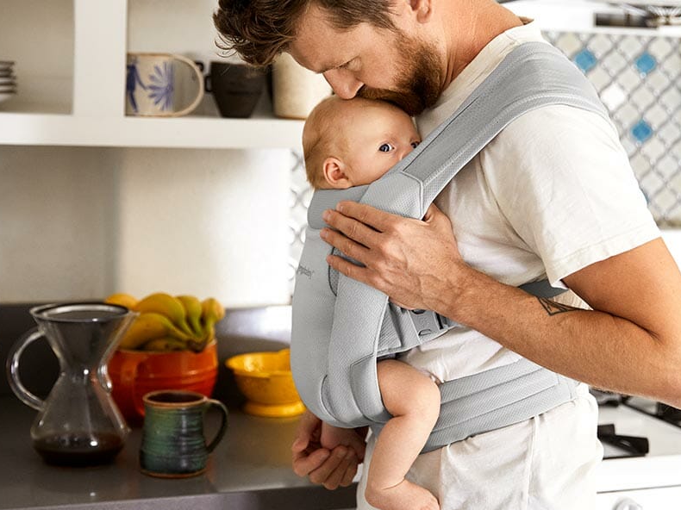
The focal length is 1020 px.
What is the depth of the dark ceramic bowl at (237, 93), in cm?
205.3
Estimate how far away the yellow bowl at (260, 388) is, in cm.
218.4
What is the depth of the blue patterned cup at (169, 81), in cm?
198.7
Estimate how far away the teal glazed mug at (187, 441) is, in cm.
178.6
